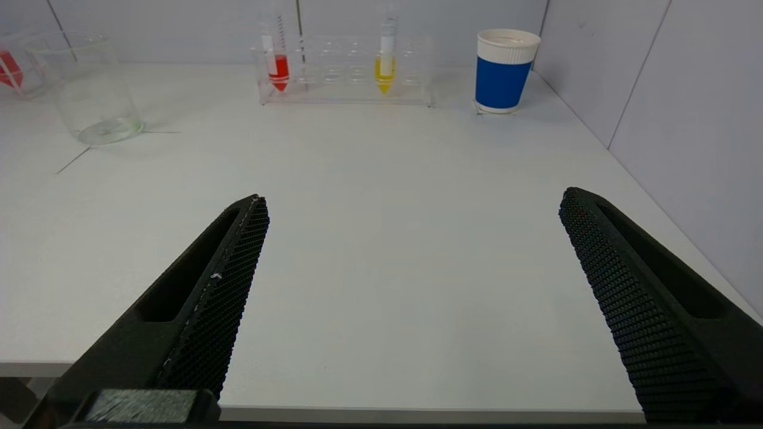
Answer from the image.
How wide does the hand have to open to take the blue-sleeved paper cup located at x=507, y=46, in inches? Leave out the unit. 2.5
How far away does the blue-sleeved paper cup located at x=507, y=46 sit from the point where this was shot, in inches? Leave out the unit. 18.0
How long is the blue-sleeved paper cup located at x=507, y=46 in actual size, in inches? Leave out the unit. 4.3
